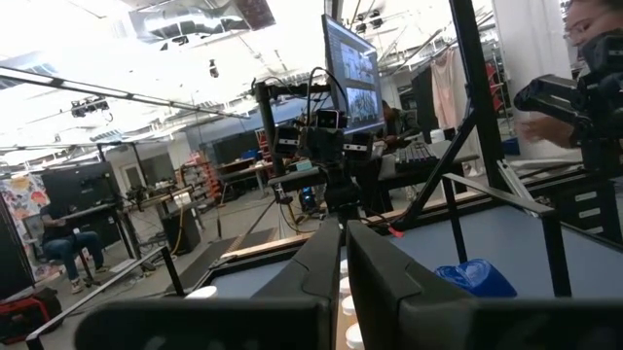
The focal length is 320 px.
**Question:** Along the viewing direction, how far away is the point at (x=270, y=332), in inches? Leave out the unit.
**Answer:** 1.4

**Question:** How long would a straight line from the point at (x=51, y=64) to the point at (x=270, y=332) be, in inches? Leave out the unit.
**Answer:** 173.7

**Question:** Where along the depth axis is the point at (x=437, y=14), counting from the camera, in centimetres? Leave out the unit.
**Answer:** 386.6

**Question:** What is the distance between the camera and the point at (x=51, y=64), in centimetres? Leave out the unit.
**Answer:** 326.5

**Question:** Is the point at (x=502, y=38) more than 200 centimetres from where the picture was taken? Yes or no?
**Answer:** Yes

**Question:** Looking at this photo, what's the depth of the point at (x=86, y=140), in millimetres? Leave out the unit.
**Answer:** 3874

